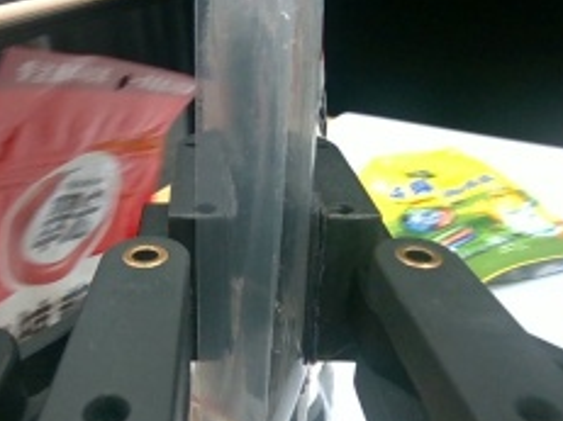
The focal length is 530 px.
Q1. i need the depth for the spot at (498,110)
A1. 77.8 centimeters

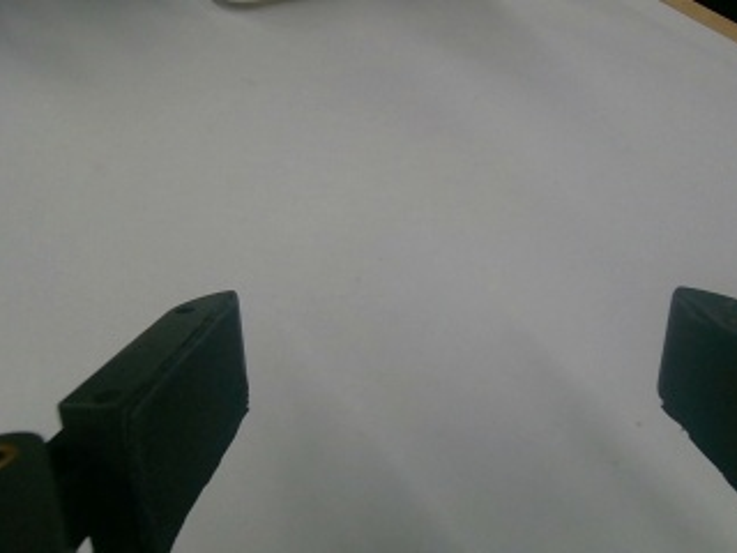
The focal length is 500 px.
Q2. i need the depth for the spot at (567,326)
A2. 18.5 centimeters

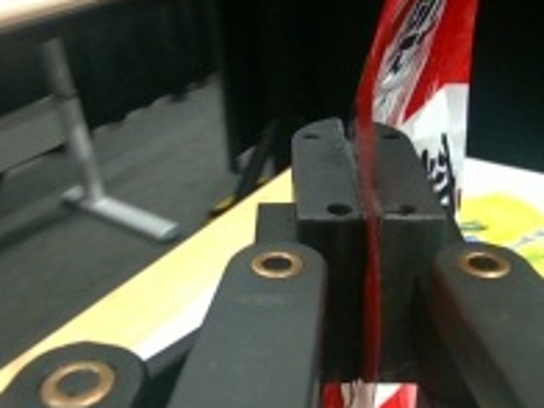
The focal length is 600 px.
Q3. i need the depth for the spot at (145,129)
A3. 250.5 centimeters

